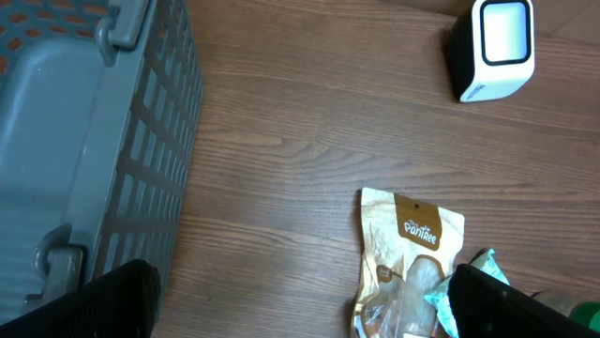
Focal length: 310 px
distance camera to the scanner at (497, 47): 40 cm
the surface at (380, 124) camera depth: 44 cm
depth at the surface at (316, 88): 44 cm
the surface at (499, 203) depth: 43 cm
camera-nearest of the surface at (461, 29) and the surface at (34, 200): the surface at (34, 200)
camera-to-surface at (260, 233) distance: 39 cm
the surface at (382, 127) distance from viewpoint: 44 cm
